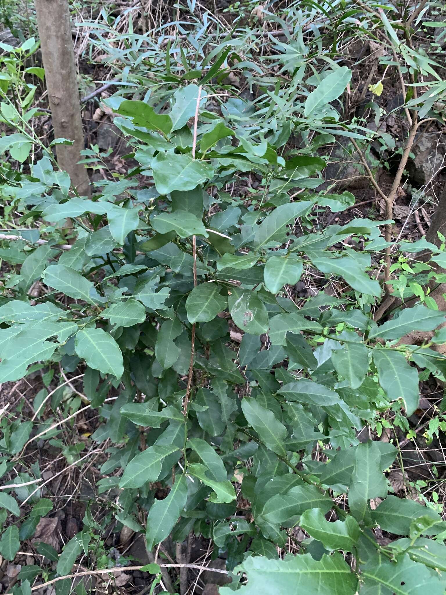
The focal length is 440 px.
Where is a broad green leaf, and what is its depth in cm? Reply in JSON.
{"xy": [366, 481], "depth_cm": 57.2}
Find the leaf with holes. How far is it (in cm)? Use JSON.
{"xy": [99, 351], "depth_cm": 58.6}
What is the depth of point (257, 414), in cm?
70.8
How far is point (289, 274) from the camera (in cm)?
55.8
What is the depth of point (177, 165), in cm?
55.8
